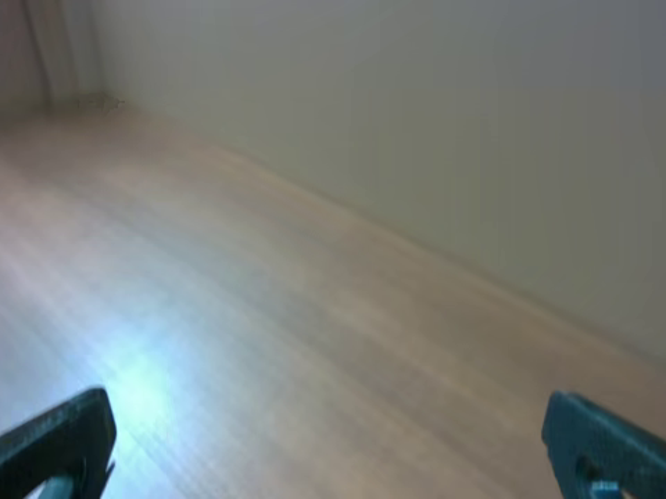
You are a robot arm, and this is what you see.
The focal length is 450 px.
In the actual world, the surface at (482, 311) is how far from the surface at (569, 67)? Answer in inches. ~10.3 inches
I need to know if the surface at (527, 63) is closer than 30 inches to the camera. yes
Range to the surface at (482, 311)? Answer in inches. ~20.0 inches
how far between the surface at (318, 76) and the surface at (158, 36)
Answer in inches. ~14.0 inches
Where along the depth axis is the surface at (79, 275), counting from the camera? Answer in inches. ~19.7 inches
